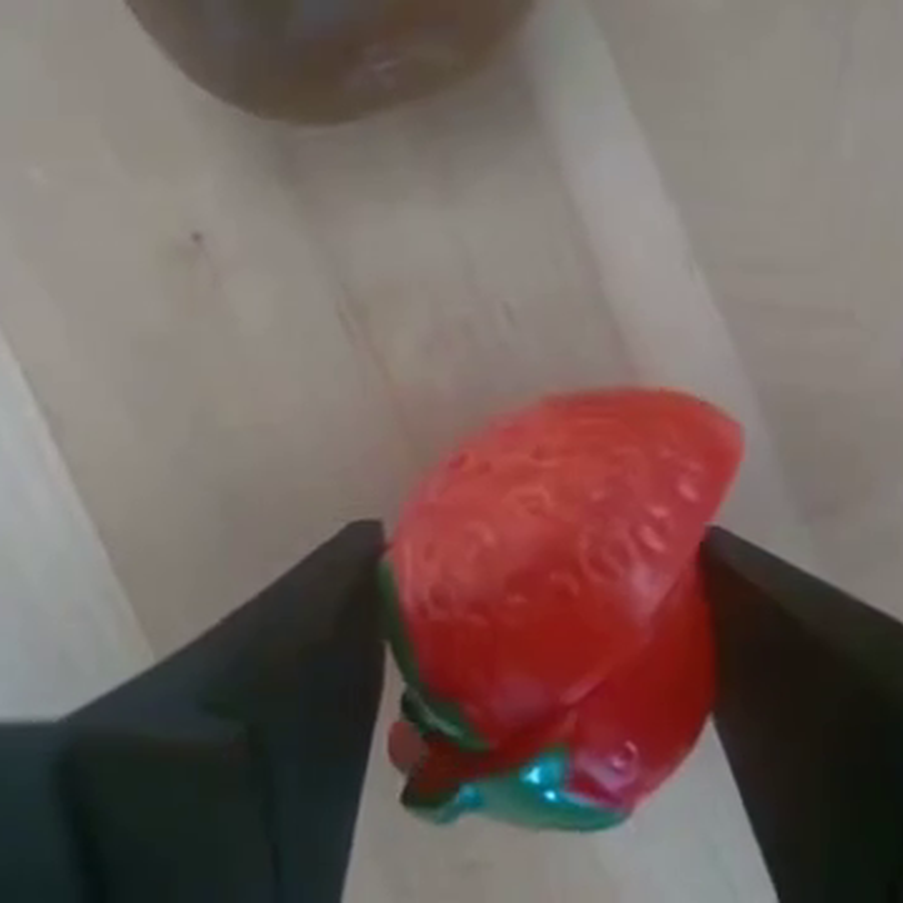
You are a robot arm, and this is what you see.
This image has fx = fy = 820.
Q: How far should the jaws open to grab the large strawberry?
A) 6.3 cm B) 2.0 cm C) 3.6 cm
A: C
